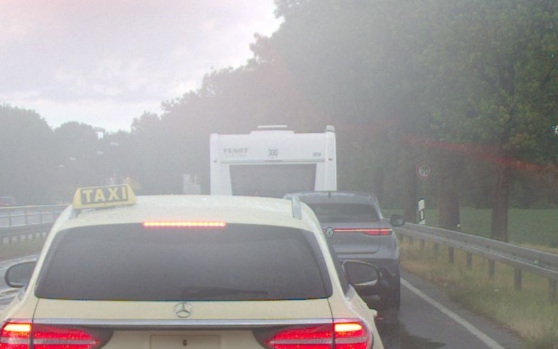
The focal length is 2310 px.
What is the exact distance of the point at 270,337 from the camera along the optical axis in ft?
31.8

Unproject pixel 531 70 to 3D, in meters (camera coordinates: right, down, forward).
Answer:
(7.02, -2.86, 64.01)

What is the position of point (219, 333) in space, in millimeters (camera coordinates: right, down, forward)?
(-246, 651, 9549)

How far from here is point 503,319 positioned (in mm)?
26393

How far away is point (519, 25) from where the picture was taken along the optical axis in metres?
61.5

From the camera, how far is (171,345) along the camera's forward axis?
9.71 m

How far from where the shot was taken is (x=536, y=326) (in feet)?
79.4

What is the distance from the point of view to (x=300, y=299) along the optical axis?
969 cm

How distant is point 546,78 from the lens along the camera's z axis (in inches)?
2669

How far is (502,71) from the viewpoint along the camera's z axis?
66683 millimetres

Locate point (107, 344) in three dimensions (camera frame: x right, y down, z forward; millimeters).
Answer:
(-717, 705, 9658)

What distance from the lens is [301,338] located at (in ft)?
31.7

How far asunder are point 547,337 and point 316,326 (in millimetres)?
12800
